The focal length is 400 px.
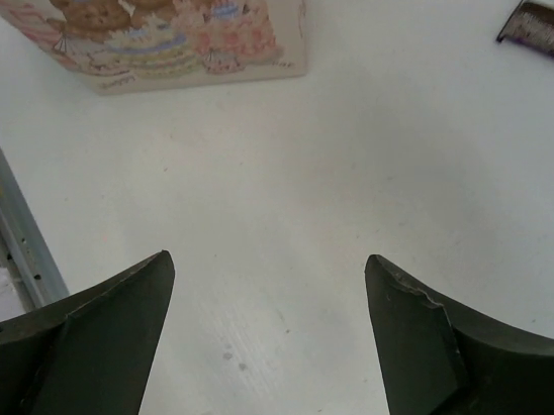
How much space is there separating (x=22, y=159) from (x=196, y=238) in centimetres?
20.2

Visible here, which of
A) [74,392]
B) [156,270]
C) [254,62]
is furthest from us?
[254,62]

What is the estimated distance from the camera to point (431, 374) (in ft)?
0.272

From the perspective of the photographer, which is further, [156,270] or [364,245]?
[364,245]

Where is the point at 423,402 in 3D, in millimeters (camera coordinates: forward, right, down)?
(88, 33, 45)

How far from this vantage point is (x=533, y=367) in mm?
49

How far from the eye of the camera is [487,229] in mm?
321

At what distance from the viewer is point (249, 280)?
0.341 meters

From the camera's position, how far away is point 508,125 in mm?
337

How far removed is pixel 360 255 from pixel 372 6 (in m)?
0.238

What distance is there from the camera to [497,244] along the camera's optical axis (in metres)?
0.318

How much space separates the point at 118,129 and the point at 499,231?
0.358 meters

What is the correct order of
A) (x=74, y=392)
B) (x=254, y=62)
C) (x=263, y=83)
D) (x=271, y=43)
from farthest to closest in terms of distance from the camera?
(x=263, y=83), (x=254, y=62), (x=271, y=43), (x=74, y=392)

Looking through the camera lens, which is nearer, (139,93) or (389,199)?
(389,199)

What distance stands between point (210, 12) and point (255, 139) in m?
0.116

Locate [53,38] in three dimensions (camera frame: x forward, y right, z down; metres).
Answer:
(0.302, -0.168, -0.127)

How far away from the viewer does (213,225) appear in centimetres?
35.6

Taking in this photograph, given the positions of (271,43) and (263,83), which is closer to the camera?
(271,43)

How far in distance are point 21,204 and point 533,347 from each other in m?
0.442

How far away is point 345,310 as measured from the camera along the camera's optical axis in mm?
324

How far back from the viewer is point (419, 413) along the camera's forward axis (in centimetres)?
9.0

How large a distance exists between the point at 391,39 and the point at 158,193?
25.9 cm

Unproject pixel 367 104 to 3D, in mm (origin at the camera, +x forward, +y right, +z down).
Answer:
(359, 82, -93)
